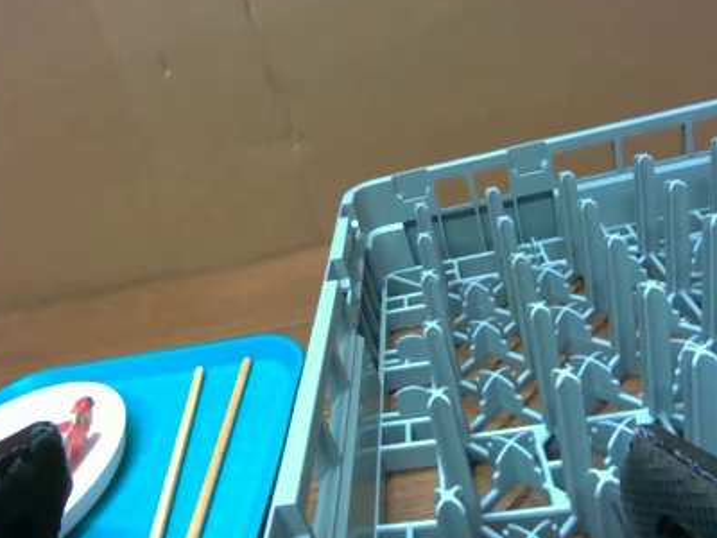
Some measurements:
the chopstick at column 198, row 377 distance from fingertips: 39.0 cm
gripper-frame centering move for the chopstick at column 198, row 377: left 11.7 cm and down 21.8 cm
